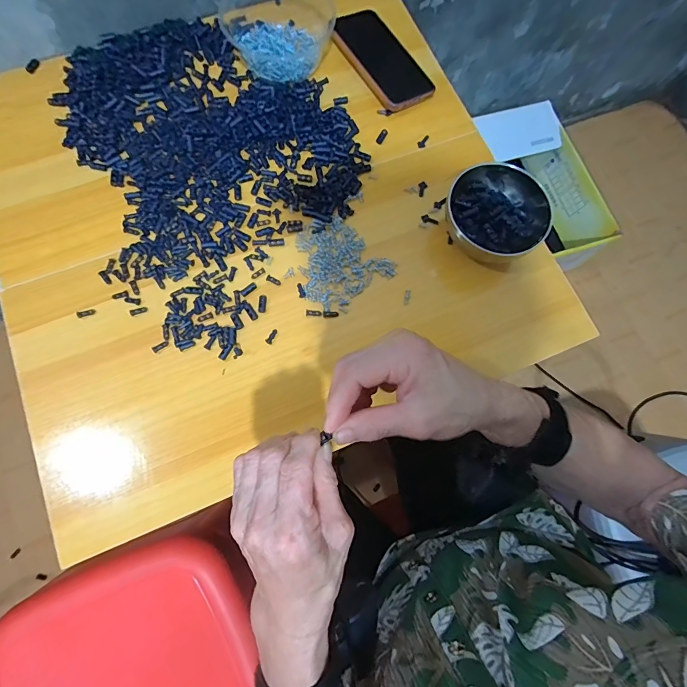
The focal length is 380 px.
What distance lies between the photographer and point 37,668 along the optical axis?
49.3cm

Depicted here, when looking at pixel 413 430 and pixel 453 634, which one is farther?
pixel 453 634

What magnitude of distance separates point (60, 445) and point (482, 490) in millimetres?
396

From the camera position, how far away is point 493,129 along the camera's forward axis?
0.946 metres

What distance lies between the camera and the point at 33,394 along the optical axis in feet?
1.289

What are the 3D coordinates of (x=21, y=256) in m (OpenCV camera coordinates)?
(-0.360, -0.097, 0.429)

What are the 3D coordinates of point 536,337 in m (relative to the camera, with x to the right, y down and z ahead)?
(0.210, -0.007, 0.418)

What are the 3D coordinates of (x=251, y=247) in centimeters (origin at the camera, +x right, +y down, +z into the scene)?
(-10.5, -11.1, 43.9)

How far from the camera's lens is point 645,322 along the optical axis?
96.5 centimetres

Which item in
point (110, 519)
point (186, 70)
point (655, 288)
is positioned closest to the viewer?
point (110, 519)

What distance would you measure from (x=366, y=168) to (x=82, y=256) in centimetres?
34.4

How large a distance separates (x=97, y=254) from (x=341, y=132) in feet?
1.064

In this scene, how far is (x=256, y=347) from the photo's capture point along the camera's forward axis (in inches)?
16.29

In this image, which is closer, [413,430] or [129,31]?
[413,430]

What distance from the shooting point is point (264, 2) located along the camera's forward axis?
544mm

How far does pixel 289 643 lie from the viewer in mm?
241

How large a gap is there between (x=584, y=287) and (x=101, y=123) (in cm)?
107.6

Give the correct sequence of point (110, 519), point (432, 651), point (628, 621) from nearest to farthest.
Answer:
point (628, 621)
point (432, 651)
point (110, 519)

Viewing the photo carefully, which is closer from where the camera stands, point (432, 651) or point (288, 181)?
point (432, 651)

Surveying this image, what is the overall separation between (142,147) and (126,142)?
0.074 feet

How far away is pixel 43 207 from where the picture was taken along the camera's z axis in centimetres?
45.0

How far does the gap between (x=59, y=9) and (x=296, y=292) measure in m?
0.457

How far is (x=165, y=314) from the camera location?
16.36 inches
